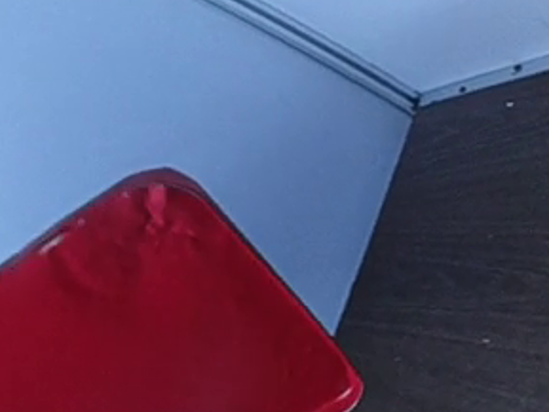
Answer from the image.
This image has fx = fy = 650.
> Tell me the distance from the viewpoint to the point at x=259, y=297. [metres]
around 0.261 m
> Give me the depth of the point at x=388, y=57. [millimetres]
around 838 mm
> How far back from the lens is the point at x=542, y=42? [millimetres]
around 648 mm
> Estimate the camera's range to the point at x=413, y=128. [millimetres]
around 851 mm
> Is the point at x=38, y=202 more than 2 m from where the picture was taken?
nope
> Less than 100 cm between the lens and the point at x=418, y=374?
yep
